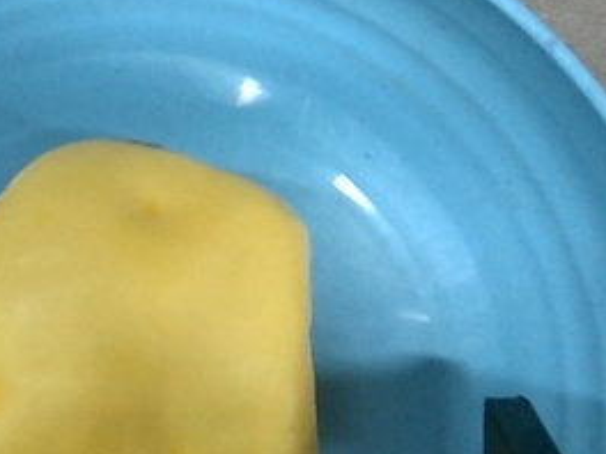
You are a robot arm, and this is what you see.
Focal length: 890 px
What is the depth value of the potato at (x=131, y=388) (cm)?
Approximately 11.8 centimeters.
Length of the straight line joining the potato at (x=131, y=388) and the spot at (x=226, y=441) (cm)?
About 1.4 centimeters apart.
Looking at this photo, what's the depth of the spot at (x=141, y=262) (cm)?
It's 12.0 centimeters away.
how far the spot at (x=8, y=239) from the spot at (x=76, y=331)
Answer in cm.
Looks like 1.6 centimeters.
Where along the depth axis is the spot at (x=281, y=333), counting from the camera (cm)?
12.4 centimeters from the camera.
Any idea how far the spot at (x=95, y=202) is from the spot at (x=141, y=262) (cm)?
Approximately 1.1 centimeters.
